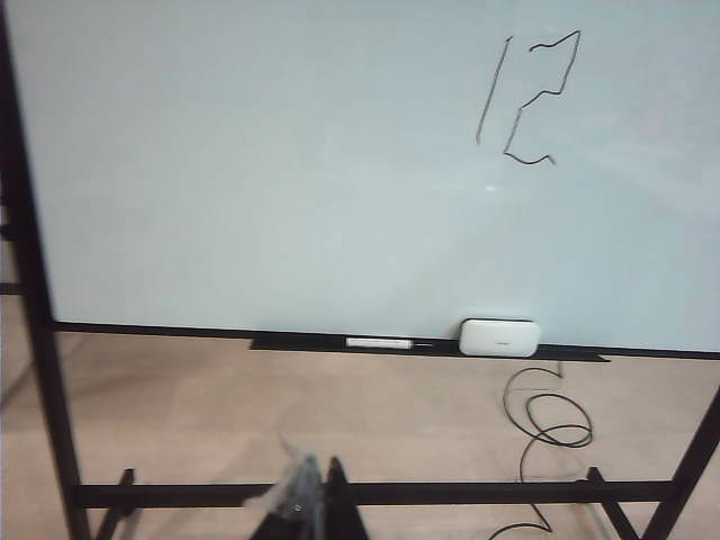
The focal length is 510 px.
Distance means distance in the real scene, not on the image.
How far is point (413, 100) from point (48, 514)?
132.0 cm

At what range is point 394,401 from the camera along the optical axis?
5.771 ft

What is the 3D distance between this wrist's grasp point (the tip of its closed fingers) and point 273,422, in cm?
161.2

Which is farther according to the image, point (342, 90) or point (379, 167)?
point (379, 167)

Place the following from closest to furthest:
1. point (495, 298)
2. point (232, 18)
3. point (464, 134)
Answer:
point (232, 18) → point (464, 134) → point (495, 298)

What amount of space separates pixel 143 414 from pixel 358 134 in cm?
129.5

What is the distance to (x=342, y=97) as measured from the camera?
0.678 meters

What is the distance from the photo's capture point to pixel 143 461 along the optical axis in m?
1.433

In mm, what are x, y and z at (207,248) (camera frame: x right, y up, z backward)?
(-240, 34, -757)

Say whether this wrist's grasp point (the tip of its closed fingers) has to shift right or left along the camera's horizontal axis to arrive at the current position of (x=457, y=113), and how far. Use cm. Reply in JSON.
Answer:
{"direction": "right", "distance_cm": 12.9}

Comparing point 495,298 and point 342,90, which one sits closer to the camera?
point 342,90

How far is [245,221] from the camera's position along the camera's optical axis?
743 millimetres

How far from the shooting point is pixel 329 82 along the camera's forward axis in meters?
0.669

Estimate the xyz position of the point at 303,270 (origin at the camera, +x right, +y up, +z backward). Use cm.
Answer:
(-10.3, 0.1, -78.5)

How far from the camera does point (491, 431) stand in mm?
1668

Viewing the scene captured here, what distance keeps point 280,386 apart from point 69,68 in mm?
1311

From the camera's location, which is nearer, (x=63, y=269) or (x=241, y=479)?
(x=63, y=269)

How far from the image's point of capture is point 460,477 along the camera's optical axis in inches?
58.43

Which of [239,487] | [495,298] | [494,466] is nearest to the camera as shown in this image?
[495,298]

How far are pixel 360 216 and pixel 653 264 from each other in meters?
0.483

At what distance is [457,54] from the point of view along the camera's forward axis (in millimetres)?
666

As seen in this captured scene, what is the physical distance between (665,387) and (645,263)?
1.407m

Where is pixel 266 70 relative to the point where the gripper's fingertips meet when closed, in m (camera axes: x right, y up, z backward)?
(-0.124, 0.296, -0.562)

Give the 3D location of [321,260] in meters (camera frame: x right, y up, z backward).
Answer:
(-0.074, 0.017, -0.780)

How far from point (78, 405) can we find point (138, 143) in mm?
1253

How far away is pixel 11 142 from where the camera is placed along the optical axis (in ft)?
2.170

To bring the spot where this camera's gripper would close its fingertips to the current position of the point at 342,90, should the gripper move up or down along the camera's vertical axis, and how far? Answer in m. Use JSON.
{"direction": "up", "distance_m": 0.276}
